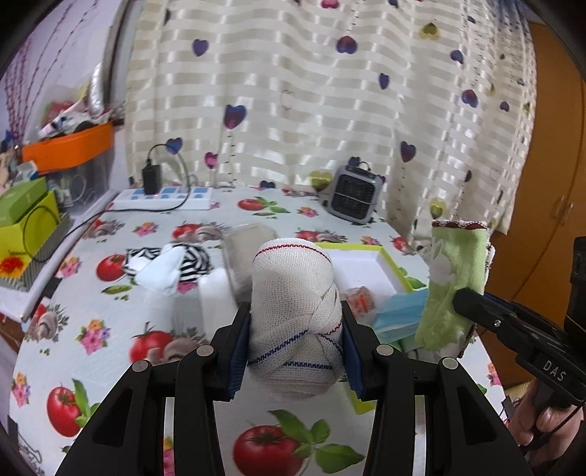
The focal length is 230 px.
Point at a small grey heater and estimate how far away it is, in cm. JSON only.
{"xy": [352, 192], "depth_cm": 52.2}
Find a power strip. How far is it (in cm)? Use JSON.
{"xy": [169, 197], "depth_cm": 45.6}
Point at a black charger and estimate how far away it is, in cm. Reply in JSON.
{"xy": [151, 172], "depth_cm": 42.1}
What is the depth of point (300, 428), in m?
0.176
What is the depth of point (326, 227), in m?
0.515
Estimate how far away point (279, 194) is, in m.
0.623
